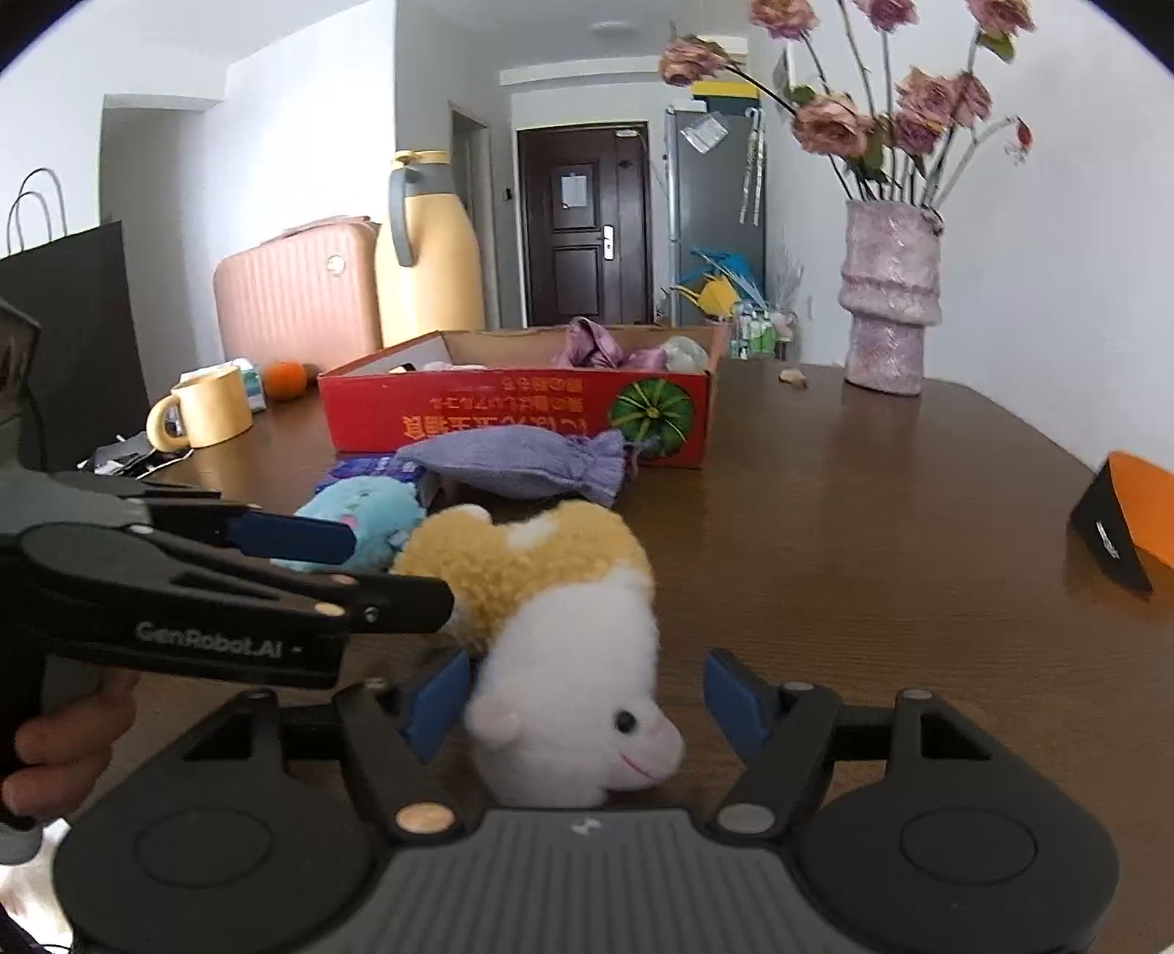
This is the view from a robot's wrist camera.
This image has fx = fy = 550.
Give the 3D coordinates of the yellow mug relative to the camera origin, in inches, with the axis convention x right, y down, z forward.
Answer:
[-17.3, -5.4, 20.0]
What translation vector, in inches, points from the camera to the purple pouch? Axes: x right, y down, z forward.
Answer:
[-1.5, -1.5, 12.5]
where is the vase relative to the camera? answer as x, y, z in inches, using x right, y down, z forward.
Answer:
[13.9, -10.8, 20.9]
